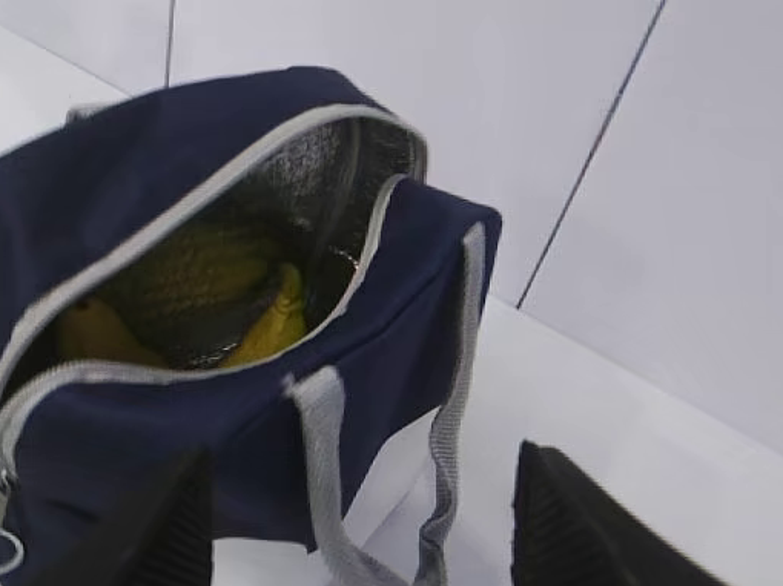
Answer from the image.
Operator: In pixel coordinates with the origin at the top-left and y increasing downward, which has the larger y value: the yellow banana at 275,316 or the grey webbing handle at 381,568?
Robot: the grey webbing handle
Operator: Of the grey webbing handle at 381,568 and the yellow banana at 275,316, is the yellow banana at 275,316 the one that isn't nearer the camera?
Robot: yes
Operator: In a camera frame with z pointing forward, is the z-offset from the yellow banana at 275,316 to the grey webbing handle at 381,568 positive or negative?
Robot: negative
